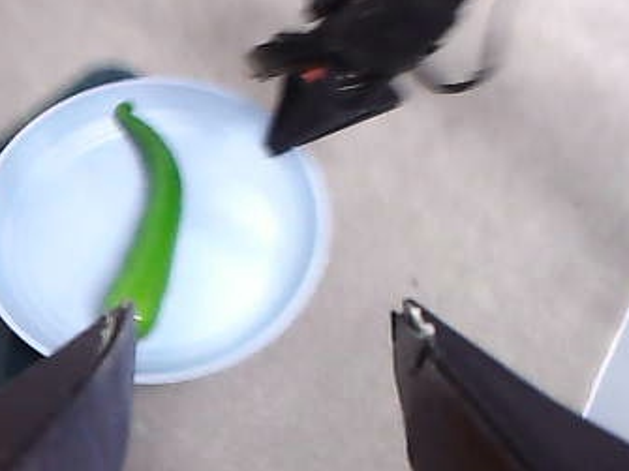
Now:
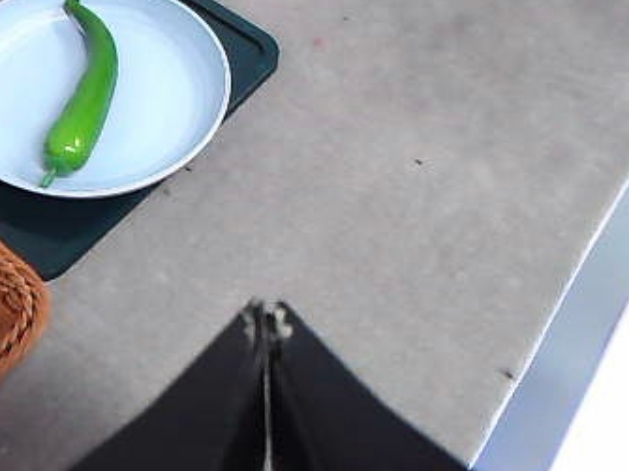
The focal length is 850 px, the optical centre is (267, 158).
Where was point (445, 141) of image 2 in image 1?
[441, 258]
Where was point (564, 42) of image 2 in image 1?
[558, 144]
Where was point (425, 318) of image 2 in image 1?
hidden
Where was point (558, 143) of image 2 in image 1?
[560, 257]
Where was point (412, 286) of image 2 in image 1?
hidden
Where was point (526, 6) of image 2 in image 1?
[517, 106]
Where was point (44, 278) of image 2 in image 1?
hidden
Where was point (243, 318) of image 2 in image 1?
on the gripper
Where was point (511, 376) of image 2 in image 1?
out of view
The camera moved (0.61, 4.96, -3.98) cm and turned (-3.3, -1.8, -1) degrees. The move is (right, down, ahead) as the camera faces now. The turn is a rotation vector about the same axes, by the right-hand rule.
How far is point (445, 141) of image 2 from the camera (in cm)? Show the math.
In image 1: (441, 258)
Lens distortion: small
With the camera's turn undone = (441, 258) rotated by (3.3, 1.8, 1) degrees = (467, 212)
Parallax in y = 212 - 141 = 71 px
Pixels from centre = 212 - 158 = 54 px
Depth = (focal length * move down - pixels from centre * move ahead) / parallax = (850 * 4.96 - 54 * (-3.98)) / 71 = (4216 - (-214.92)) / 71 = 4430.92 / 71 = 62.4 cm
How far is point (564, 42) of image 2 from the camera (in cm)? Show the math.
In image 1: (558, 144)
Lens distortion: small
With the camera's turn undone = (558, 144) rotated by (3.3, 1.8, 1) degrees = (590, 100)
Parallax in y = 100 - 42 = 58 px
Pixels from centre = 100 - 158 = -58 px
Depth = (focal length * move down - pixels from centre * move ahead) / parallax = (850 * 4.96 - (-58) * (-3.98)) / 58 = (4216 - 230.84) / 58 = 3985.16 / 58 = 68.7 cm
